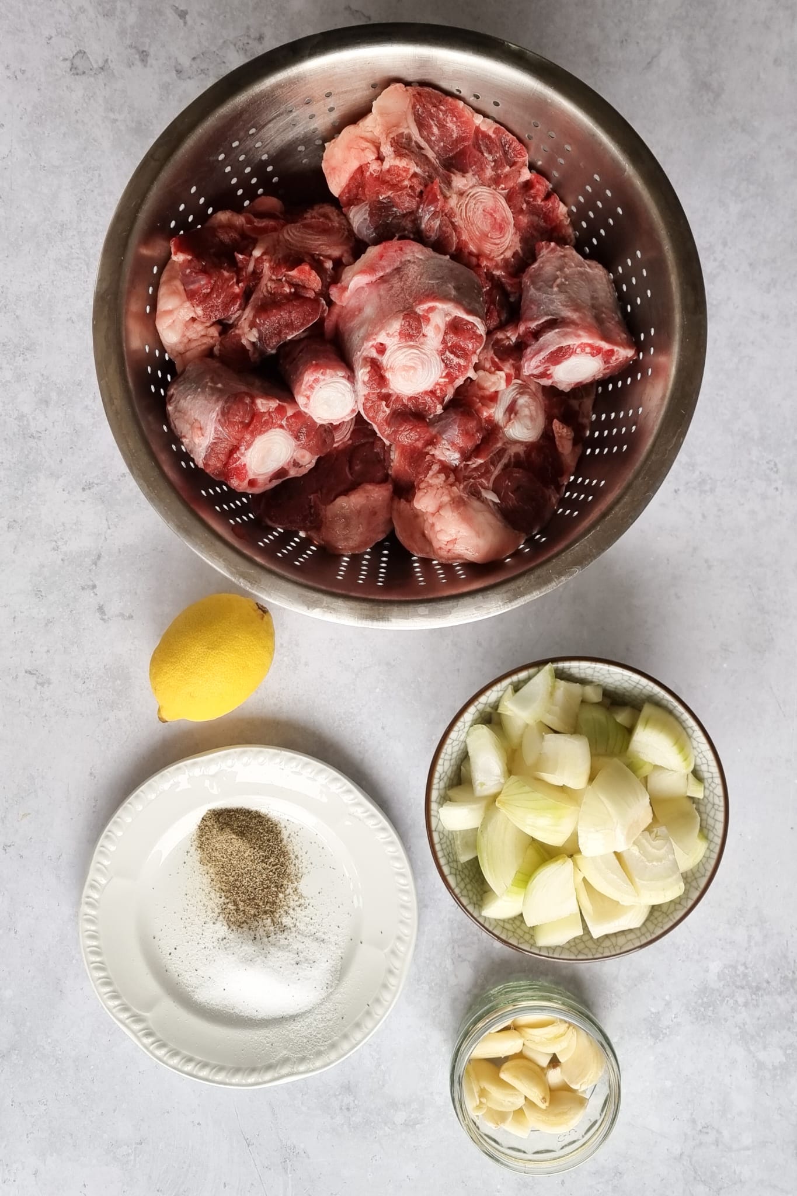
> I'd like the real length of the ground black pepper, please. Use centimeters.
7.1 cm
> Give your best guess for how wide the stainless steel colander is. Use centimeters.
26.0 cm
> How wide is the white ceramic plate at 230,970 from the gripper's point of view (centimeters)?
18.4 cm
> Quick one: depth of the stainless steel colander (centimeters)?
51.8 cm
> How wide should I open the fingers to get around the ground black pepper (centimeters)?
4.8 cm
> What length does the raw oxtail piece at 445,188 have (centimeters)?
11.3 cm
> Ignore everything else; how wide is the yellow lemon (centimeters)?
5.3 cm
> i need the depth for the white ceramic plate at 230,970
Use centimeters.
62.7 cm
